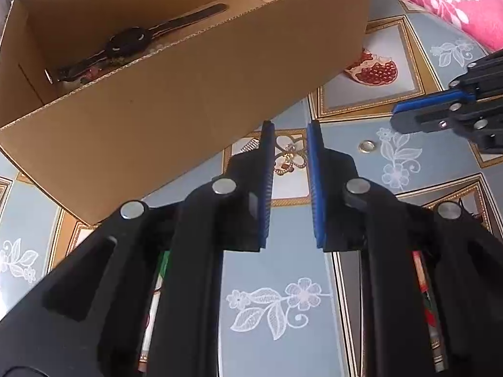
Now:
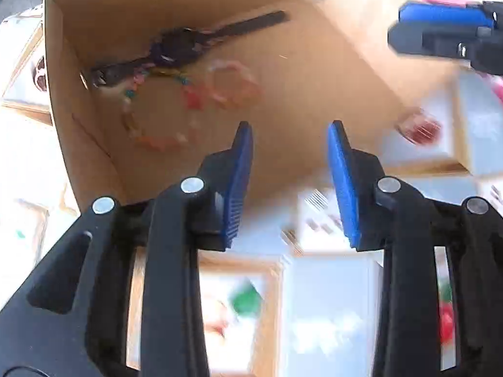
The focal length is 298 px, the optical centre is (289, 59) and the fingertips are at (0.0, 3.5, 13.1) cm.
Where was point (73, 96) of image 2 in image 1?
[39, 88]
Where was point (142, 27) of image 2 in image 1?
[96, 30]
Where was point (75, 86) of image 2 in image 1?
[41, 80]
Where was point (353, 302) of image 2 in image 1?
[308, 268]
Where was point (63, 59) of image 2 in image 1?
[27, 54]
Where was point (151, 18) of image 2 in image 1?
[103, 20]
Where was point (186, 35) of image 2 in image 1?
[135, 31]
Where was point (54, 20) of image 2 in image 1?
[17, 19]
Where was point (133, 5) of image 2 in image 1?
[84, 6]
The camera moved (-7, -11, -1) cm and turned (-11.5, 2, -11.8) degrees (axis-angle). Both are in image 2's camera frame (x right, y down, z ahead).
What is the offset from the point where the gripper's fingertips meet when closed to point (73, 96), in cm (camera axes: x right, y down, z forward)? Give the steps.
Same point in image 1: (39, 88)
Lens distortion: too large to triangulate
Depth by eye ≈ 20.3 cm
Right of the camera ≈ -18.4 cm
Down from the camera ≈ 3.1 cm
Offset = (right, down, depth) - fingertips = (-18.4, 3.1, 20.3) - (0.0, 3.5, 13.1) = (-18.4, -0.4, 7.2) cm
Is that point where the fingertips would close? no
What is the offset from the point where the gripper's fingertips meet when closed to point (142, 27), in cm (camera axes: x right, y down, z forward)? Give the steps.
Same point in image 1: (96, 30)
Lens distortion: too large to triangulate
Depth by eye ≈ 29.2 cm
Right of the camera ≈ -15.9 cm
Down from the camera ≈ -3.5 cm
Offset = (right, down, depth) - fingertips = (-15.9, -3.5, 29.2) - (0.0, 3.5, 13.1) = (-15.9, -7.0, 16.1) cm
Is that point where the fingertips would close? no
